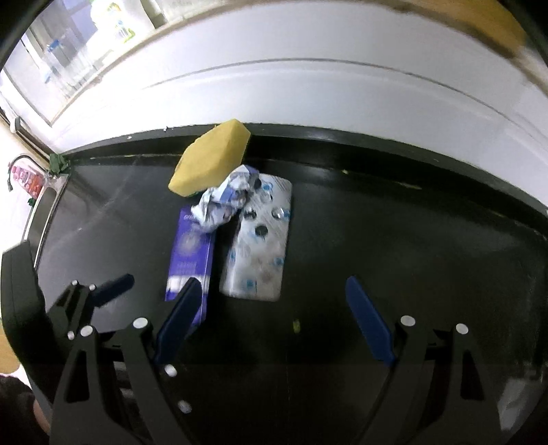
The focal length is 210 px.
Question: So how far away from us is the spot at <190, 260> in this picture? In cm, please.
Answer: 18.9 cm

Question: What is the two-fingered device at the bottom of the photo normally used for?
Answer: Grasping and picking things up

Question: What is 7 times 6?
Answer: 7 times 6 is 42.

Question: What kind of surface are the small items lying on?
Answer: They are lying on a dark, shiny surface that shows reflections.

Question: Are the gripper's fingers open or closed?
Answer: The gripper is open, with its fingers spread apart.

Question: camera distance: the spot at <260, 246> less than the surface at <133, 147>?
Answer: Yes

